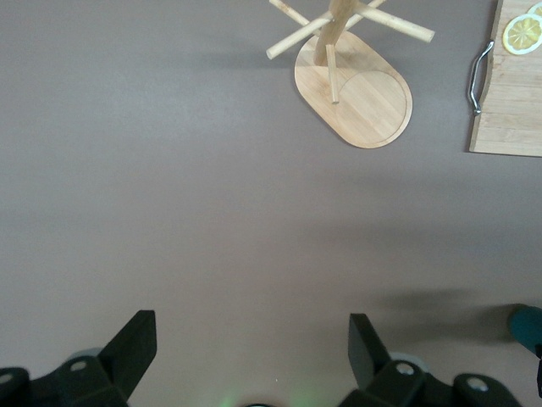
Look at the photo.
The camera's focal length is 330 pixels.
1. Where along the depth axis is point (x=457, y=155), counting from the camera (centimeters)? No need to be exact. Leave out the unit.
57
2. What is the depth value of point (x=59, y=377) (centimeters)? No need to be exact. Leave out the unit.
10
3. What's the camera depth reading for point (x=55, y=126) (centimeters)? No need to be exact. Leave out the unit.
59
